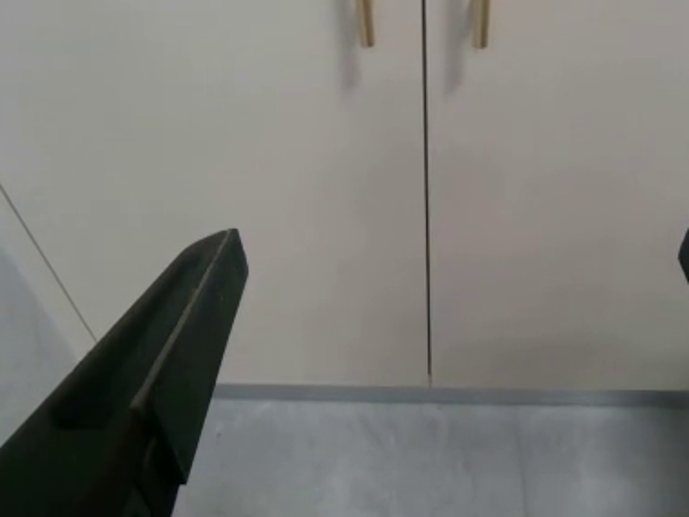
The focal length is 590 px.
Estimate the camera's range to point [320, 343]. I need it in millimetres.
around 680 millimetres
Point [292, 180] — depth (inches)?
around 21.1 inches
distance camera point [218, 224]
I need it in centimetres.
around 58.2 centimetres
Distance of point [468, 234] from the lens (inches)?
around 21.7 inches
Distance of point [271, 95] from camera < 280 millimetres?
no
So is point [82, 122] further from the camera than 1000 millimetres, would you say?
no
